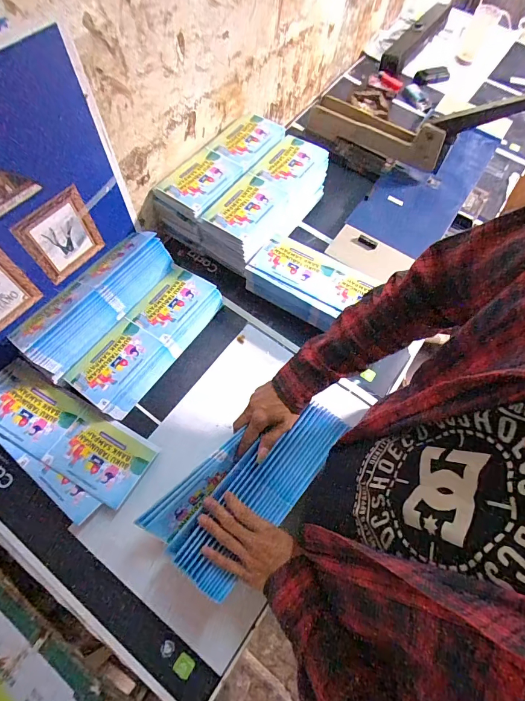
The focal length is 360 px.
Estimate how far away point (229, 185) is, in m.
0.728
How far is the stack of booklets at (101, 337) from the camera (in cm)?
66.2
